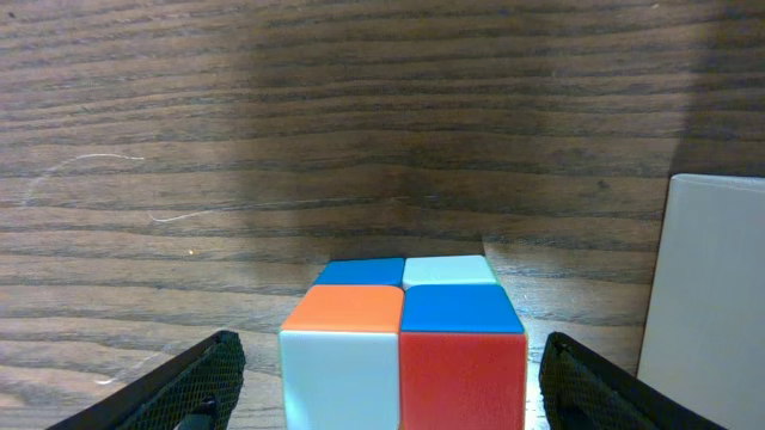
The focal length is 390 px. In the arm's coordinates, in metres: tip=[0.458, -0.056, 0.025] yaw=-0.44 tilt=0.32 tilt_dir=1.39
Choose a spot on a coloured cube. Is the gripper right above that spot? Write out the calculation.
Coloured cube: pixel (338, 335)
Going straight down, the gripper lands at: (381, 353)
Offset right in the picture ≈ -0.007 m
Offset up in the picture ≈ 0.012 m
Picture right, in the arm's axes = (cos(yaw), sin(yaw)) = (cos(-0.44), sin(-0.44)) = (0.905, -0.426)
Picture up, in the arm's axes = (-sin(yaw), cos(yaw)) = (0.426, 0.905)
Move = offset right × picture right + offset up × picture up = -0.007 × (0.905, -0.426) + 0.012 × (0.426, 0.905) = (-0.001, 0.014) m
Target = tip + move = (0.458, -0.056) + (-0.001, 0.014) = (0.457, -0.042) m
Distance to move = √((-0.001)² + 0.014²) = 0.014 m
Lined up (within 0.02 m)? 0.014 < 0.02, so yes
